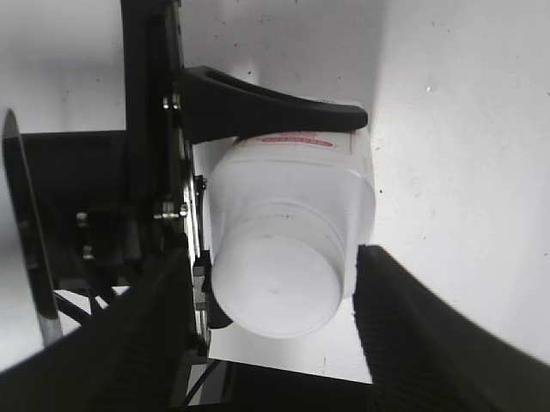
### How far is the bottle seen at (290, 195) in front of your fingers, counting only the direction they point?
1.4 cm

